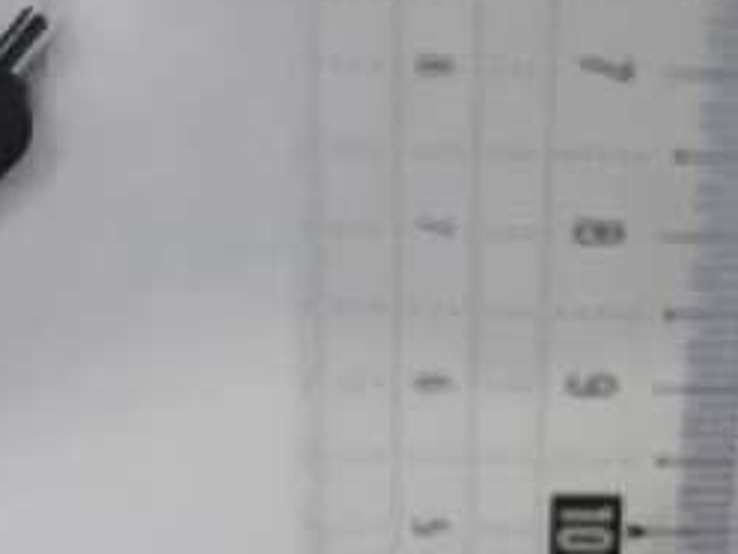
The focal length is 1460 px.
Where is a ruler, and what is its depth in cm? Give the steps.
Pixel: (540, 4)
Endpoints: (312, 519), (735, 530)
Apparent span = √((735 − 312)² + (530 − 519)²) = 423 px
True span ≈ 2.9 cm
Distance = focal length × true span ÷ apparent span = 1460 × 2.9 ÷ 423 = 10.0 cm
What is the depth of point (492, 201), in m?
0.094
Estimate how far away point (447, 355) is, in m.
0.097
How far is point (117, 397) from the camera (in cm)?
23.6
